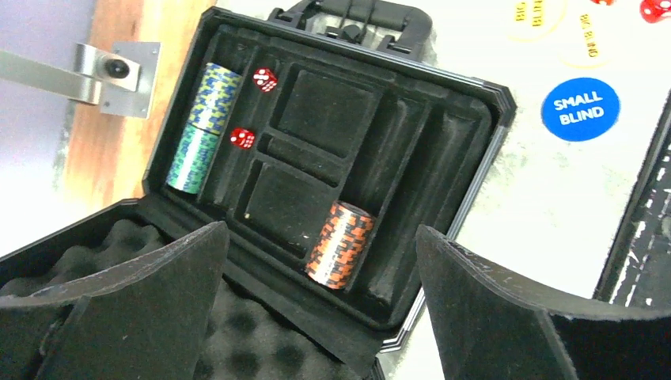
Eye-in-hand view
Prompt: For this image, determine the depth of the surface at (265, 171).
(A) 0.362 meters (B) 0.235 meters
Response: (A)

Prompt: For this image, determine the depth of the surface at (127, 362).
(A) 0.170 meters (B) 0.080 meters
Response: (B)

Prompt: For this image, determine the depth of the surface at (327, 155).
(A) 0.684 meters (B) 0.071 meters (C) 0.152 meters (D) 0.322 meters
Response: (D)

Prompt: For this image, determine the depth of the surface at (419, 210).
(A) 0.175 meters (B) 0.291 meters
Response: (B)

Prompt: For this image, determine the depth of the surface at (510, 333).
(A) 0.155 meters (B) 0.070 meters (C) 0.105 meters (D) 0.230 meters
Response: (B)

